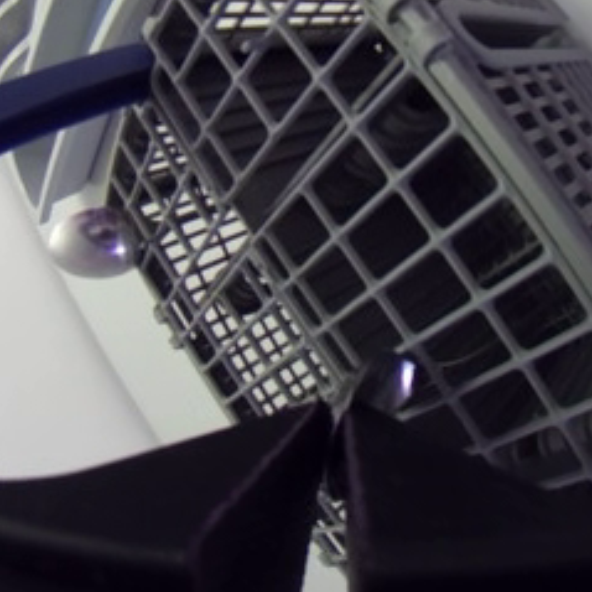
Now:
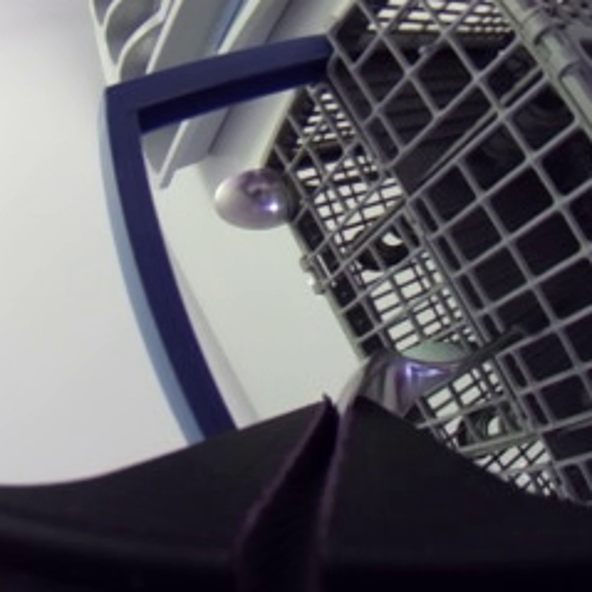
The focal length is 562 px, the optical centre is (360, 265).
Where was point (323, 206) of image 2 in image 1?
[170, 247]
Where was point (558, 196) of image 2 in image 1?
[435, 230]
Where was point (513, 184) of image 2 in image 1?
[376, 215]
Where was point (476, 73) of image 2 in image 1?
[317, 70]
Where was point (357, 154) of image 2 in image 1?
[193, 186]
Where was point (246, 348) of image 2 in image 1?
[147, 386]
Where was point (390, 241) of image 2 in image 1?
[240, 289]
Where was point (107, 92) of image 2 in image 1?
out of view
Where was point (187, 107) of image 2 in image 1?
out of view
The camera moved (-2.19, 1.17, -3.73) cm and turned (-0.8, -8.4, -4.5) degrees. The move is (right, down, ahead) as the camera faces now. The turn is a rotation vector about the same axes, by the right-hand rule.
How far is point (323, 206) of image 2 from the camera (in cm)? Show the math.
Same point in image 1: (170, 247)
Lens distortion: too large to triangulate
Estimated depth: about 23.0 cm
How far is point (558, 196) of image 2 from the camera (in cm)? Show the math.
Same point in image 1: (435, 230)
Lens distortion: too large to triangulate
Estimated depth: about 14.3 cm
